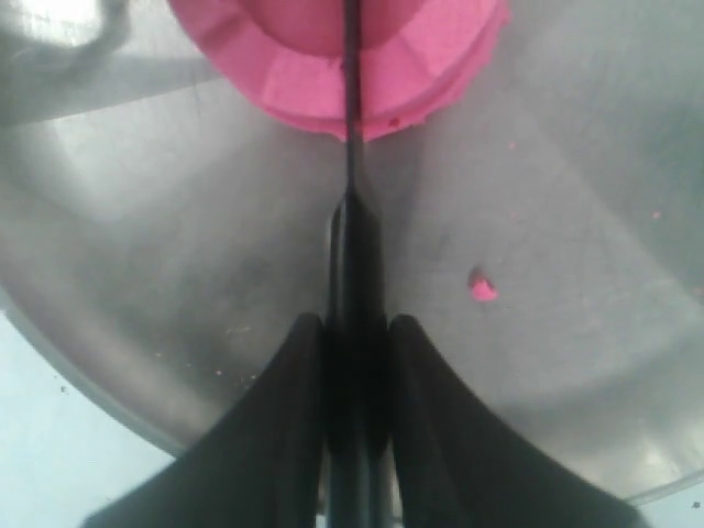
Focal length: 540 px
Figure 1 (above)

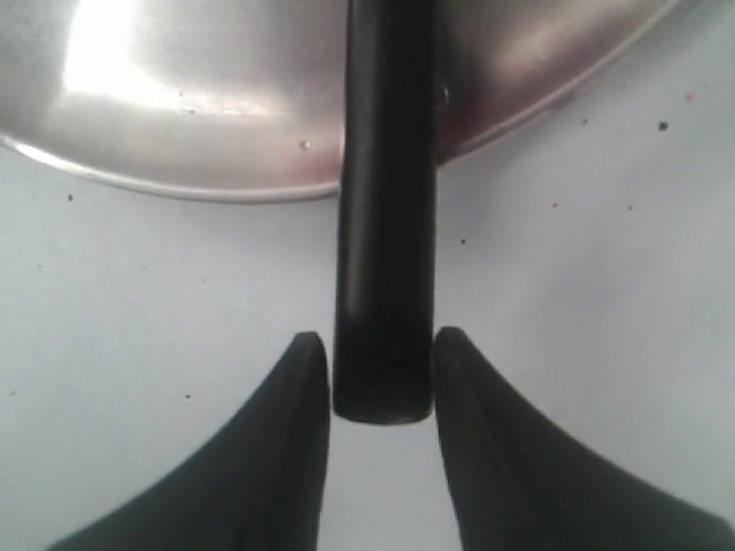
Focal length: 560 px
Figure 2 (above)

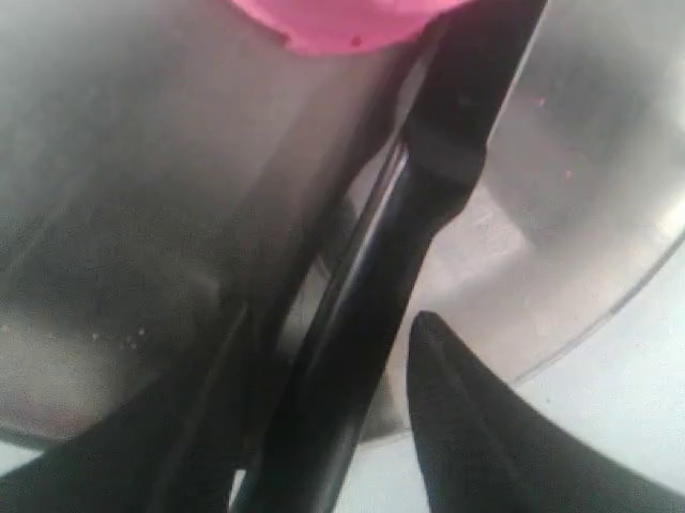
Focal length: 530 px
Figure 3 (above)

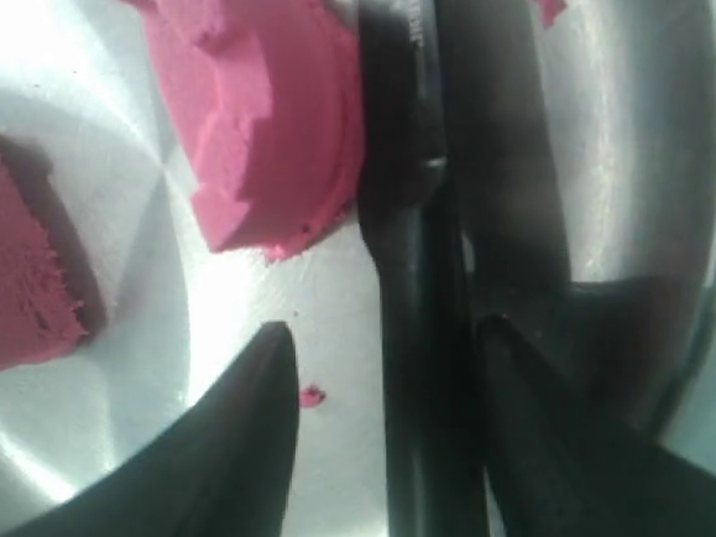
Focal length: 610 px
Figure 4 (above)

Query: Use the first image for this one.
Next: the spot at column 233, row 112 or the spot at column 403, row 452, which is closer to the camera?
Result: The spot at column 403, row 452
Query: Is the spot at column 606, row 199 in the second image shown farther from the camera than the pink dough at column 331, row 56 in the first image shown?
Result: Yep
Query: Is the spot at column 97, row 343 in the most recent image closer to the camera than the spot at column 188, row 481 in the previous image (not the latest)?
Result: Nope
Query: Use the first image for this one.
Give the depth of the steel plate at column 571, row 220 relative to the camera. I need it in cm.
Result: 13.4 cm
